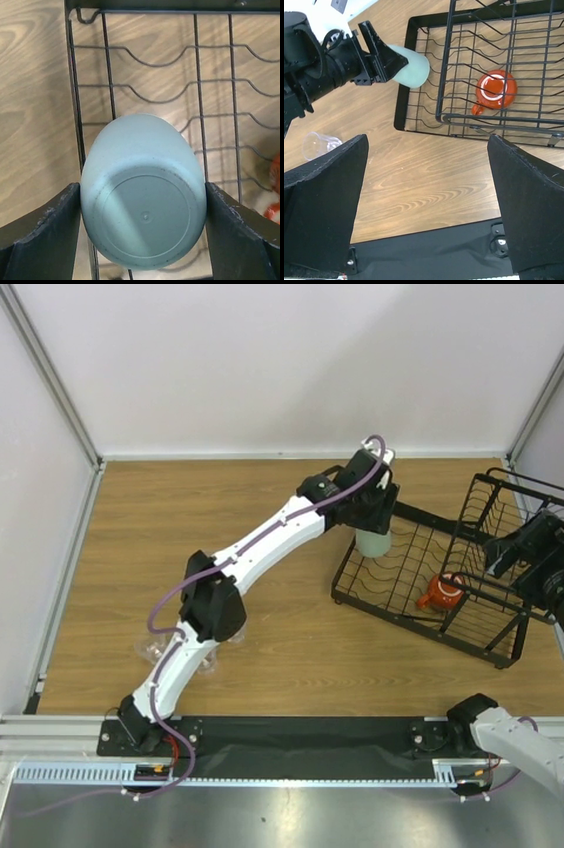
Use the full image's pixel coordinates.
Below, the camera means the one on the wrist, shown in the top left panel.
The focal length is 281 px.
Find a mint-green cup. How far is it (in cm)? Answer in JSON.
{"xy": [144, 190], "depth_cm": 11.4}
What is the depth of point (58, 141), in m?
0.283
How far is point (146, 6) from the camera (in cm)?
26.8
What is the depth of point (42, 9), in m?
0.272
